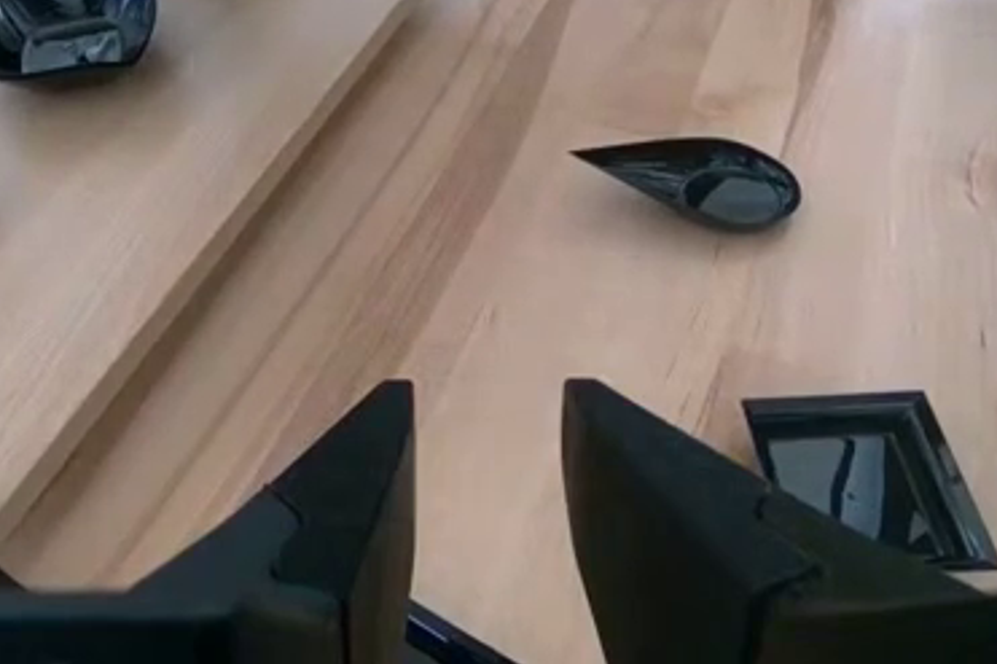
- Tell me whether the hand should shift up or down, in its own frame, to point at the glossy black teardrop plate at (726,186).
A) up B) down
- B
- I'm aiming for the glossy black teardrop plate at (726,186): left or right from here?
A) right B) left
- A
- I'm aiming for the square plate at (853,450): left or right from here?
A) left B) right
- B
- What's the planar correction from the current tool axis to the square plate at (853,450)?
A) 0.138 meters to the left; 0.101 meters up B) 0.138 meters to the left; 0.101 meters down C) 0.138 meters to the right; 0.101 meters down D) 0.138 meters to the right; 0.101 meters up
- C
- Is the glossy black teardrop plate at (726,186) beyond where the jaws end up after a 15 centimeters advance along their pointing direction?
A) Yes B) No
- A
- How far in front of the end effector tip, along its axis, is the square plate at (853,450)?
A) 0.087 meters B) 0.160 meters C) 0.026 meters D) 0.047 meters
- B
